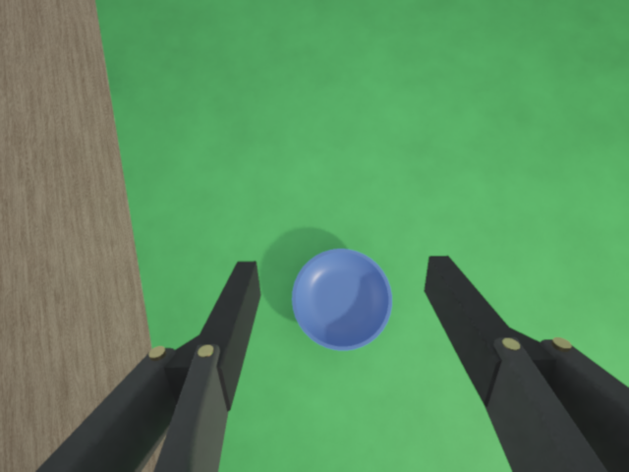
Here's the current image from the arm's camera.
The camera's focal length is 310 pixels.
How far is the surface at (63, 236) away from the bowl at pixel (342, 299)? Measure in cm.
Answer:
147.5 centimetres
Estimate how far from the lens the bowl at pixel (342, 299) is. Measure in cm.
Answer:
27.3 centimetres
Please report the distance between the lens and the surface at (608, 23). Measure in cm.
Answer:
34.0 centimetres
